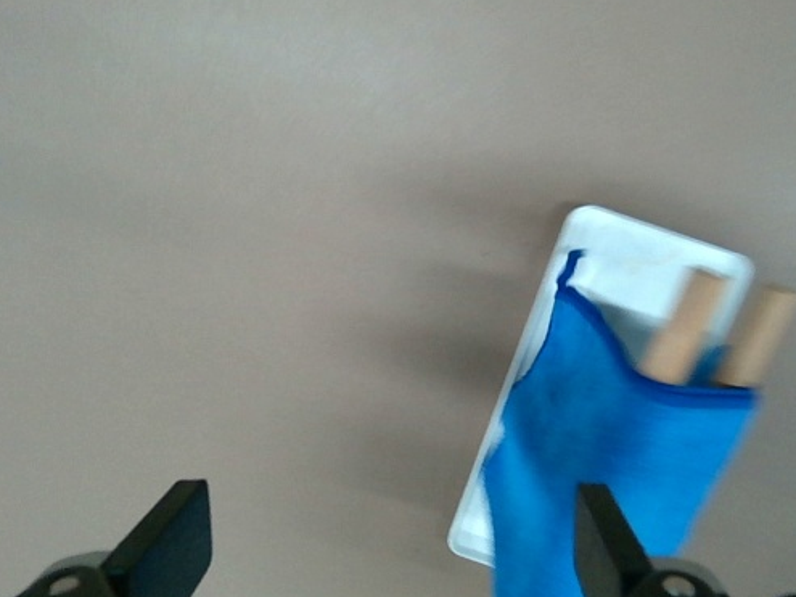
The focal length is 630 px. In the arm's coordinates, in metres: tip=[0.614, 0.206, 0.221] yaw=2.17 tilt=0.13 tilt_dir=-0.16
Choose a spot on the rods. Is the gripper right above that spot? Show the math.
Rods: at (684, 329)
Going straight down, the gripper lands at: (446, 319)
Error right in the image ~ 0.100 m
Error up in the image ~ 0.029 m
Image right, in the arm's axes = (cos(yaw), sin(yaw)) = (cos(2.17), sin(2.17)) = (-0.564, 0.826)
Image up, in the arm's axes = (-sin(yaw), cos(yaw)) = (-0.826, -0.564)
Move = error right * image right + error up * image up = 0.100 * (-0.564, 0.826) + 0.029 * (-0.826, -0.564) = (-0.080, 0.066) m
Target = tip + move = (0.614, 0.206) + (-0.080, 0.066) = (0.534, 0.272) m
Length of the move = sqrt((-0.080)**2 + 0.066**2) = 0.104 m
Lined up (within 0.02 m)? 0.104 >= 0.02, so no
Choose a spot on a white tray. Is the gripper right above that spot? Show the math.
White tray: at (634, 238)
Going straight down, the gripper lands at: (446, 319)
Error right in the image ~ 0.111 m
Error up in the image ~ 0.049 m
Image right, in the arm's axes = (cos(yaw), sin(yaw)) = (cos(2.17), sin(2.17)) = (-0.564, 0.826)
Image up, in the arm's axes = (-sin(yaw), cos(yaw)) = (-0.826, -0.564)
Move = error right * image right + error up * image up = 0.111 * (-0.564, 0.826) + 0.049 * (-0.826, -0.564) = (-0.103, 0.064) m
Target = tip + move = (0.614, 0.206) + (-0.103, 0.064) = (0.511, 0.270) m
Length of the move = sqrt((-0.103)**2 + 0.064**2) = 0.121 m
Lined up (within 0.02 m)? 0.121 >= 0.02, so no
